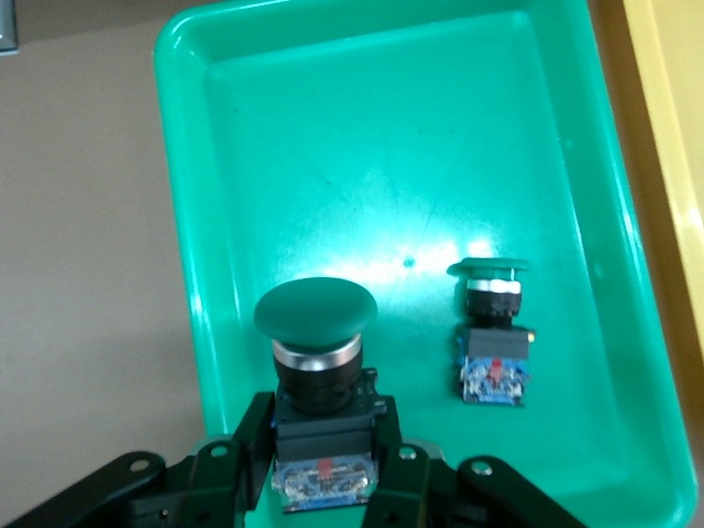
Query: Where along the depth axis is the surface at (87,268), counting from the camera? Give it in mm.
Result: 260mm.
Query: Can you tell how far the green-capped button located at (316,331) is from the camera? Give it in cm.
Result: 12.4cm.
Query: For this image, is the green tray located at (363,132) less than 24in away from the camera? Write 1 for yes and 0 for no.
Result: 1
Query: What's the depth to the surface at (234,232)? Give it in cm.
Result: 26.1cm.
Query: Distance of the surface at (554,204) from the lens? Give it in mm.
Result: 259mm.
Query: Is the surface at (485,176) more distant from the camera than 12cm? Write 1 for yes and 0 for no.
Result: 1
